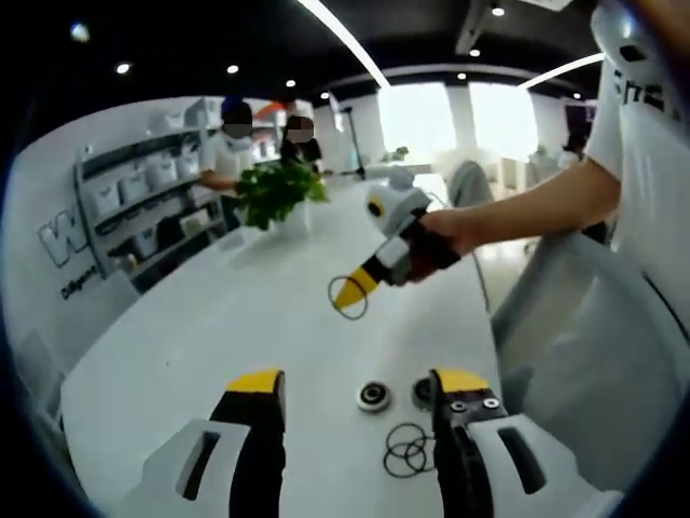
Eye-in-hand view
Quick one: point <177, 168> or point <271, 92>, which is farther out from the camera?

Point <271, 92>.

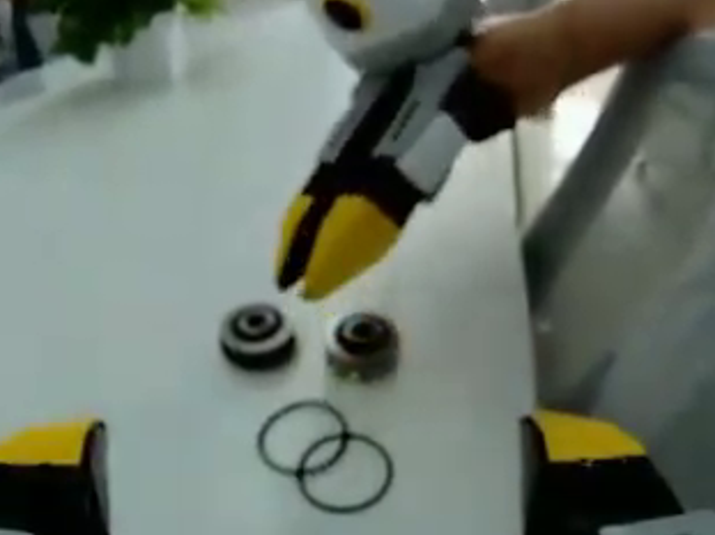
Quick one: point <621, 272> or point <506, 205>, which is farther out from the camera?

Point <506, 205>.

